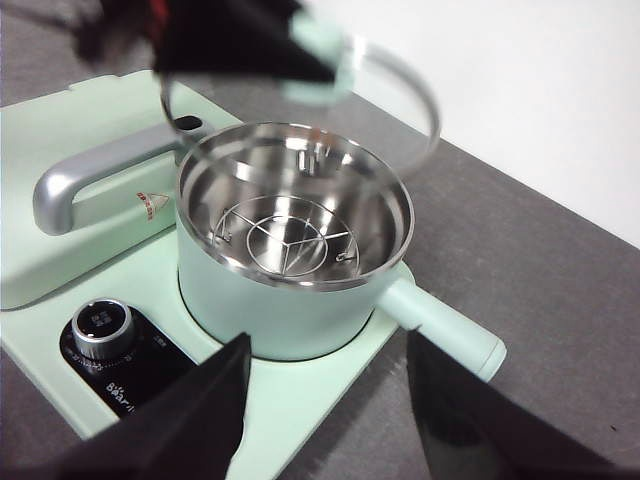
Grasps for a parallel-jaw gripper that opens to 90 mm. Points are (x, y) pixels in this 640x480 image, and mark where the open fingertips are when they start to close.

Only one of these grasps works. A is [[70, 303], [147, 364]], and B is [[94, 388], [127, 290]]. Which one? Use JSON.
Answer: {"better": "A", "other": "blocked"}

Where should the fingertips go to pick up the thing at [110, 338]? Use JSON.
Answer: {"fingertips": [[104, 391], [109, 285]]}

